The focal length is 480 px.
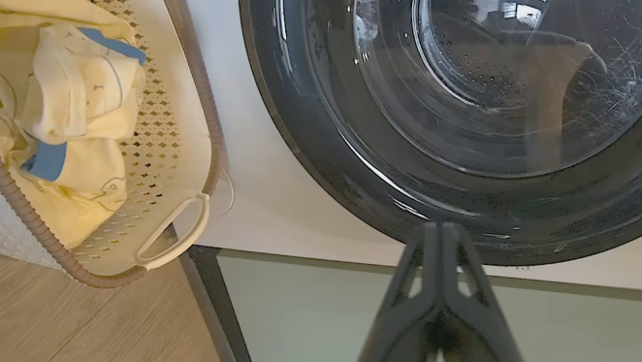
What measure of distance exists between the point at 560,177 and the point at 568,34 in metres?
0.143

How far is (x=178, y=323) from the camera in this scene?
0.784 meters

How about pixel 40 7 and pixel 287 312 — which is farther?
pixel 287 312

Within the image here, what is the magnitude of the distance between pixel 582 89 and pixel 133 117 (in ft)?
1.368

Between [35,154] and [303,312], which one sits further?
[303,312]

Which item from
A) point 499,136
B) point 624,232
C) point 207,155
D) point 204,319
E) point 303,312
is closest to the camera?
point 624,232

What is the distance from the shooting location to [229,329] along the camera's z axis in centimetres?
80.9

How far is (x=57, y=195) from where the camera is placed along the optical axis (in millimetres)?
464

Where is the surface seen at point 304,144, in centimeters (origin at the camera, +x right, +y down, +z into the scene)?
(-1.6, -3.7, 50.2)

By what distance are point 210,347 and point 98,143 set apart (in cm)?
51.4

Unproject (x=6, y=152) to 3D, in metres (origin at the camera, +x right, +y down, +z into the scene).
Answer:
(-0.238, -0.022, 0.425)

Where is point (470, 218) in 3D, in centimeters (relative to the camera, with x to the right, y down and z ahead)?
(15.6, 4.2, 48.3)

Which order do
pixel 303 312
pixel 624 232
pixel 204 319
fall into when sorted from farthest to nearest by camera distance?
pixel 204 319 → pixel 303 312 → pixel 624 232

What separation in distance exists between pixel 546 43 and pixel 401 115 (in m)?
0.166

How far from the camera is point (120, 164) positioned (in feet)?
1.561

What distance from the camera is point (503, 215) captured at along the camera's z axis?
0.468m

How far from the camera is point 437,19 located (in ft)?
1.465

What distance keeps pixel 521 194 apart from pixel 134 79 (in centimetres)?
36.8

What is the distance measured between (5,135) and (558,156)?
1.571 ft

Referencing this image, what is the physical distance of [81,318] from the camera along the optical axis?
62.1 cm

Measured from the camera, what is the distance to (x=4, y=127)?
0.421m

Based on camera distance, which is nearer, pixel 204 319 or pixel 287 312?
pixel 287 312

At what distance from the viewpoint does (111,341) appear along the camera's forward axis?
0.663 meters
